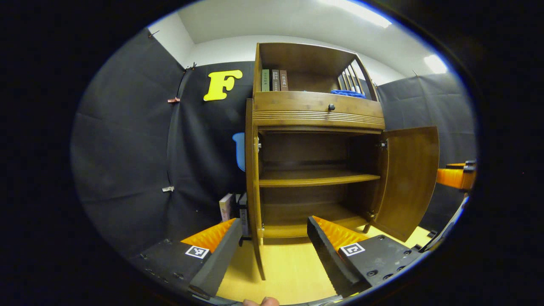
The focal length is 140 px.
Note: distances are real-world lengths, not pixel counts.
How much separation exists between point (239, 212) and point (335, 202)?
655mm

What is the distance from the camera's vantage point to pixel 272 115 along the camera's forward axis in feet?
1.520

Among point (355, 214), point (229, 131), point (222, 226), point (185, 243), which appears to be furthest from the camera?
point (229, 131)

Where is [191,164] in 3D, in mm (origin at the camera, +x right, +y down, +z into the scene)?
(-584, 76, 866)

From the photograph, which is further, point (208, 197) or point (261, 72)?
point (208, 197)

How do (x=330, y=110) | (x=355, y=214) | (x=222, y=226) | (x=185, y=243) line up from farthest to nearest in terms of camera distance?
(x=355, y=214) > (x=330, y=110) > (x=222, y=226) > (x=185, y=243)

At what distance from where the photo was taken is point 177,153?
2.700ft

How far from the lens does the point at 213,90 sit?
86.5 centimetres

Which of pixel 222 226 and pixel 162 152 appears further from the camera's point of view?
pixel 162 152

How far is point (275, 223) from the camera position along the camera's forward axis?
0.651m

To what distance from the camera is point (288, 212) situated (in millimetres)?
777

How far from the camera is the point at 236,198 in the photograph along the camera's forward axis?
0.683m

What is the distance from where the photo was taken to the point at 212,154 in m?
0.884

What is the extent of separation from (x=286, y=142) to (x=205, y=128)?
0.584 m

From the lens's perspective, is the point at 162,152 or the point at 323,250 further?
the point at 162,152

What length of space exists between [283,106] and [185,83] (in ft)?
3.244

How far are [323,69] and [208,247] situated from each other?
1.118m

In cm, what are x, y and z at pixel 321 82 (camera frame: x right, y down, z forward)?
(36.7, -61.9, 83.0)

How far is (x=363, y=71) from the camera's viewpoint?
46.1 centimetres

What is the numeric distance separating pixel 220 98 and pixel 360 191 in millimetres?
1155

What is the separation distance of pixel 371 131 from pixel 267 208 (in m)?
0.787

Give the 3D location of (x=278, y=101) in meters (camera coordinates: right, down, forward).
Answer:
(0.025, -0.226, 0.463)

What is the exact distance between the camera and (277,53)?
0.607 metres
